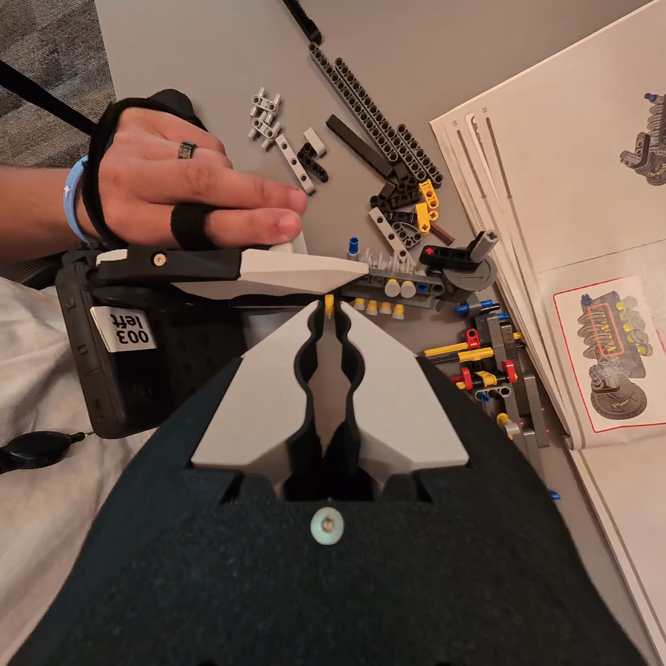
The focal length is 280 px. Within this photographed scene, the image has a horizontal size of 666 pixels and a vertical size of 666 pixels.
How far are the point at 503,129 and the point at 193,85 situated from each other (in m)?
0.27

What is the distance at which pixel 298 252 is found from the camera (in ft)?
0.62

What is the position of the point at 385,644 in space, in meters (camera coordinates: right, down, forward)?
(0.007, 0.042, 0.038)

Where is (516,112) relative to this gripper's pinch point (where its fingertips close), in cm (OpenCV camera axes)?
(13.3, -14.4, 4.9)

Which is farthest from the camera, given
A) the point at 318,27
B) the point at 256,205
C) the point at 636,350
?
the point at 318,27

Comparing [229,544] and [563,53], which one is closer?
[229,544]

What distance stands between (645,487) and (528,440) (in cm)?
7.8

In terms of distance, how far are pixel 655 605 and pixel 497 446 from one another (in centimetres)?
27.6

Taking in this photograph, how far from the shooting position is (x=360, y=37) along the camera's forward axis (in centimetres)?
22.3

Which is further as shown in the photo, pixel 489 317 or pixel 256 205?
pixel 489 317

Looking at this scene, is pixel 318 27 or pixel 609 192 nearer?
pixel 609 192

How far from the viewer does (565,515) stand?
207 mm

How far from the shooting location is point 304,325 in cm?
11.2

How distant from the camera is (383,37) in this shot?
0.22 meters

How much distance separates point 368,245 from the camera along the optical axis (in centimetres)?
23.0

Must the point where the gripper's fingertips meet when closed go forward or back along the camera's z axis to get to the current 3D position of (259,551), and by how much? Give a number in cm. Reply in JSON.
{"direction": "back", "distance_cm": 10.6}

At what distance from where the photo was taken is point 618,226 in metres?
0.19

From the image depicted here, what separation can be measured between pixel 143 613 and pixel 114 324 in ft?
0.58

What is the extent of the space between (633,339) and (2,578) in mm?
415

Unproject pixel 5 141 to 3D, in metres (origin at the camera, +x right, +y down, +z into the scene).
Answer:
(-1.415, -0.828, 1.207)

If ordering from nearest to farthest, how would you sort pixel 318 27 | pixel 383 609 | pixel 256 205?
pixel 383 609 < pixel 256 205 < pixel 318 27

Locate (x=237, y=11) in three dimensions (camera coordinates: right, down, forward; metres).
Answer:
(-0.083, -0.279, 0.243)

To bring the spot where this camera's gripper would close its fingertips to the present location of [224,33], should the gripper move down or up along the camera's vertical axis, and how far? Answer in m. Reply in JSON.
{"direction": "up", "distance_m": 0.249}

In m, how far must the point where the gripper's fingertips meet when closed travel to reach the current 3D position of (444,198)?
0.14

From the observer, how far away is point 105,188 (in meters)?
0.14

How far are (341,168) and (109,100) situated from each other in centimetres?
143.1

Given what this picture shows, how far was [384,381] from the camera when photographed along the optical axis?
86 millimetres
